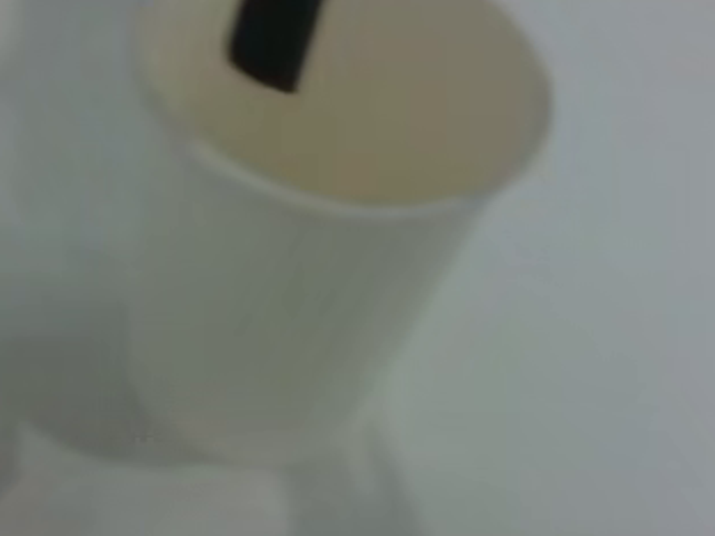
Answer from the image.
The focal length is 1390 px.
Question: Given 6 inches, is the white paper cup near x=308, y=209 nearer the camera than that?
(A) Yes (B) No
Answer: (B)

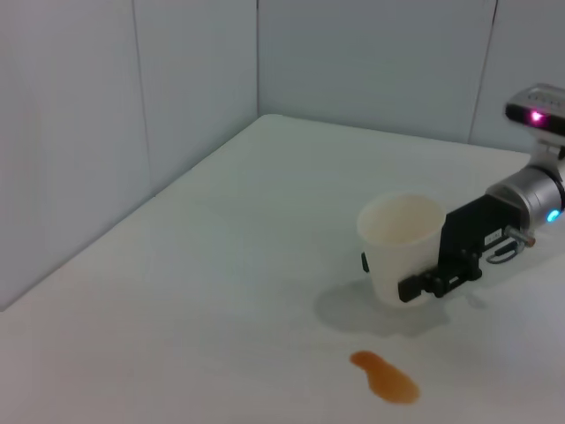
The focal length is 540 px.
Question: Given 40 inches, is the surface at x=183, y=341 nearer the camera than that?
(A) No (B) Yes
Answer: (B)

